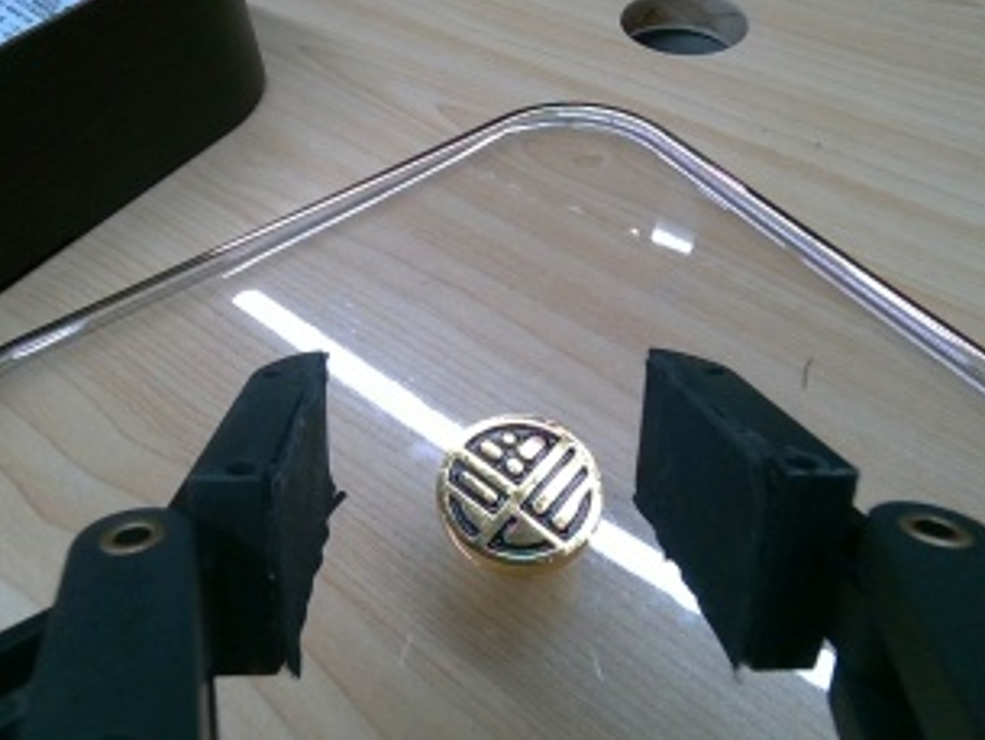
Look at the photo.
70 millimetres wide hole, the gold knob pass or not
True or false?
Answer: True.
